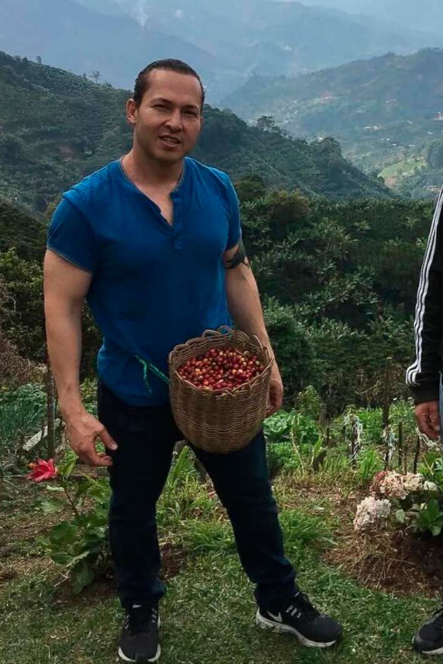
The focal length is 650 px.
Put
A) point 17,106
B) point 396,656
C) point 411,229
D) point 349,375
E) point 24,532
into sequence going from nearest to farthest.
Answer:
point 396,656 < point 24,532 < point 349,375 < point 411,229 < point 17,106

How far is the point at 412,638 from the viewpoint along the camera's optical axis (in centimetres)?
210

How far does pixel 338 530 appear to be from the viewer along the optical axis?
9.01 feet

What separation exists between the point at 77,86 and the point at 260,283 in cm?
5025

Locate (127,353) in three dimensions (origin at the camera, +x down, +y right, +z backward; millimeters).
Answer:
(62, -267, -1839)

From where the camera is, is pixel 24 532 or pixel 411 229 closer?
pixel 24 532

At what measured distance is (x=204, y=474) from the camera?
11.3 ft

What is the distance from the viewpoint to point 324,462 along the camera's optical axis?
11.3 ft

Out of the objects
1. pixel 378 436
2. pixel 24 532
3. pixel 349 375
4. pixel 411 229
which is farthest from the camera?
pixel 411 229

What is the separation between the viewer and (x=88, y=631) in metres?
2.22

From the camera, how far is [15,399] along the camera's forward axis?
627 centimetres

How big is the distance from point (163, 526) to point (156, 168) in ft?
5.46

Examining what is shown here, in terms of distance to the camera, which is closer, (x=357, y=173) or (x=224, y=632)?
(x=224, y=632)

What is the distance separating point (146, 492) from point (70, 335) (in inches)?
21.4

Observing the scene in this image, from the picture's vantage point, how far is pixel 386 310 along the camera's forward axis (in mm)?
29157

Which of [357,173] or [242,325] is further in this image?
[357,173]

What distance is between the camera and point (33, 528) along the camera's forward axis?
10.1ft

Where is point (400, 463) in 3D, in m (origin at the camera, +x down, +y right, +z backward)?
(0.69, 0.94, -3.39)

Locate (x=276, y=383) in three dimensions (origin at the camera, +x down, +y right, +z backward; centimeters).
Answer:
(16, 17, -204)

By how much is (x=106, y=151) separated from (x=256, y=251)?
31638mm

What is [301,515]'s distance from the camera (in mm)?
2767

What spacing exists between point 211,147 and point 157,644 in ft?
204

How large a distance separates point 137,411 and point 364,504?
107 centimetres
